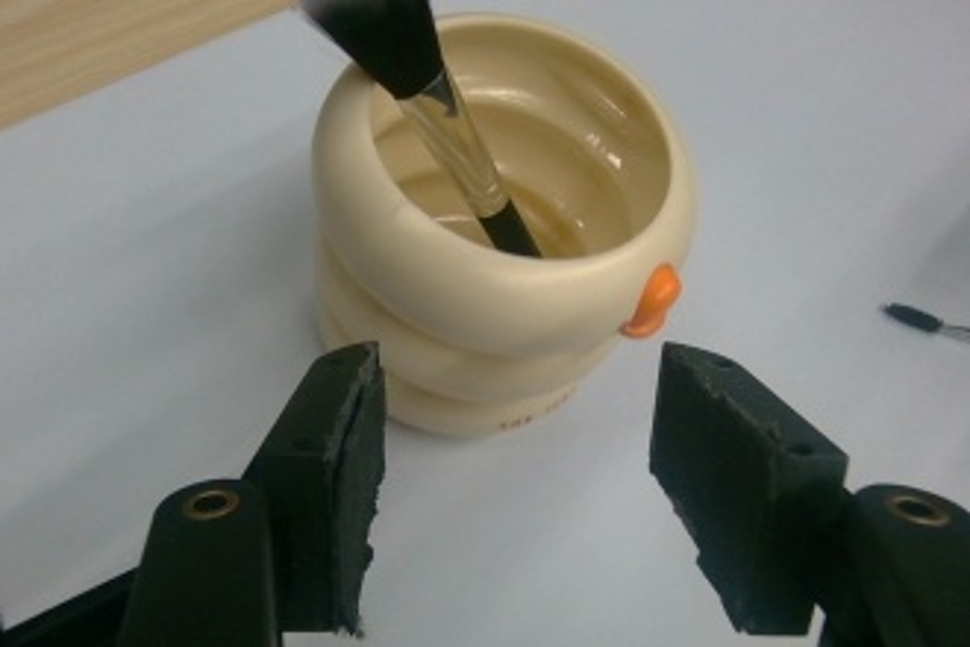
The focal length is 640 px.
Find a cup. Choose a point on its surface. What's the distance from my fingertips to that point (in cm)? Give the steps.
Where the fingertips would meet: pixel (522, 389), depth ≈ 11.2 cm
Cup: pixel (498, 324), depth ≈ 14.7 cm
Ahead = object depth - fingertip depth = 14.7 - 11.2 = 3.5 cm
Right of the fingertips ≈ -0.2 cm
Down from the fingertips ≈ -1.3 cm
Distance = sqrt(ahead^2 + right^2 + down^2) = sqrt(3.5^2 + (-0.2)^2 + (-1.3)^2) = 3.7 cm
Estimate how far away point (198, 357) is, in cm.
21.9
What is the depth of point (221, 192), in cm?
24.8
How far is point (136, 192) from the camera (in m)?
0.241
